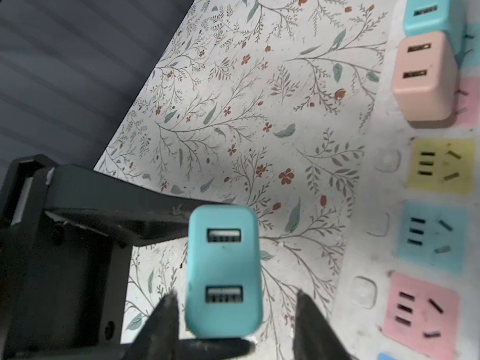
[request] Viewing this photo the right way up, on which side of the teal plug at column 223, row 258 does the pink charger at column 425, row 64 appear: right or left?
[reply] right
[request] After the wrist spins the camera half a turn around its viewing axis, where would the teal plug be relative to the white power strip: right or left?
[reply] right
[request] Which way should the camera turn, right or left, for the white power strip to still be visible after whatever is at the centre of the current view has left the frame?
[reply] right
[request] Is `depth(the pink charger) - depth(the teal plug)` negative or positive?
[reply] positive
[request] Suppose a sheet of paper hides the photo's right half. Would most of the pink charger be hidden?
[reply] yes
